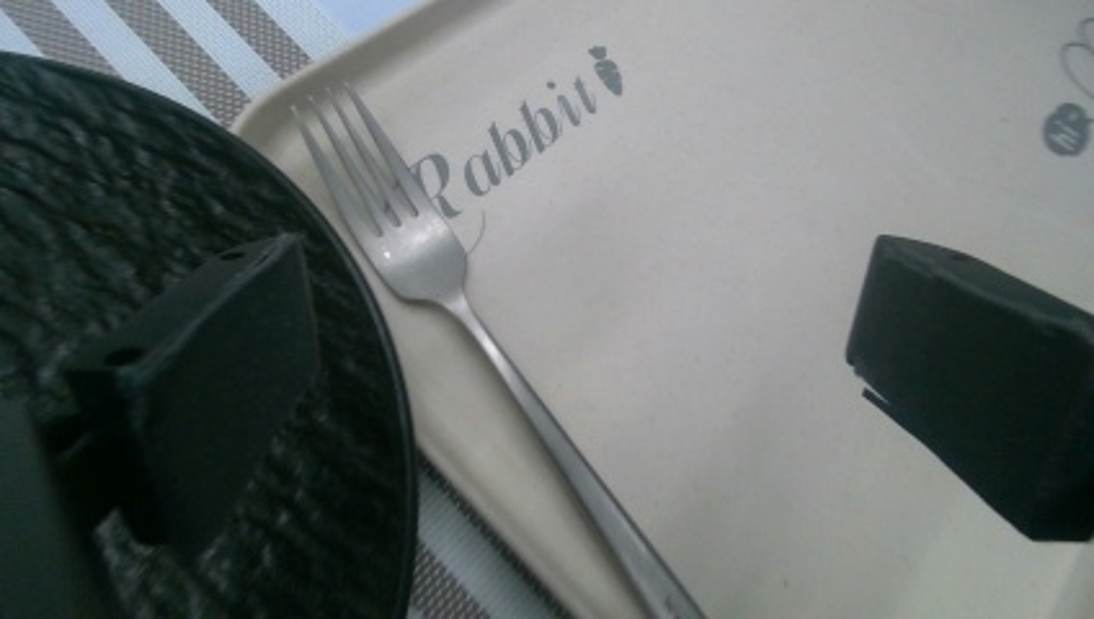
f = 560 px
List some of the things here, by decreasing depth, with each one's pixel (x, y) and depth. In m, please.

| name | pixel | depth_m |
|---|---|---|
| beige tray | [669, 215] | 0.177 |
| striped cloth | [210, 58] | 0.166 |
| silver fork | [377, 197] | 0.161 |
| black plate | [112, 192] | 0.132 |

